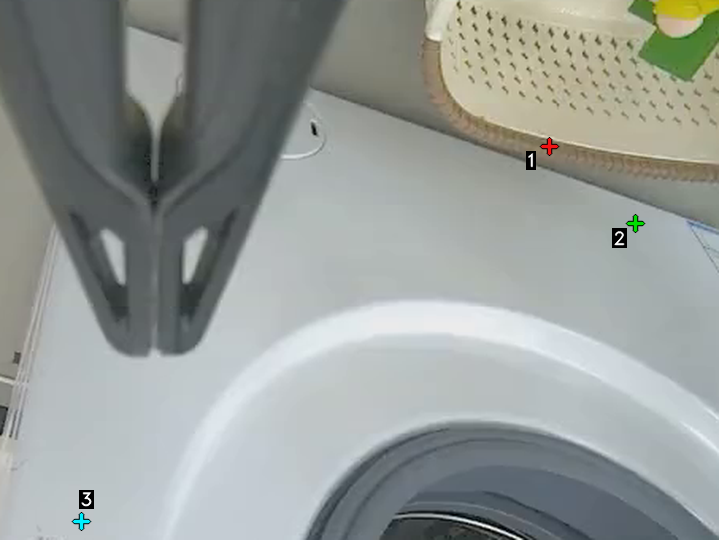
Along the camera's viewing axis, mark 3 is 11.3 inches out.
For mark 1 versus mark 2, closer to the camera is mark 1.
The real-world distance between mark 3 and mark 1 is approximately 15.6 inches.
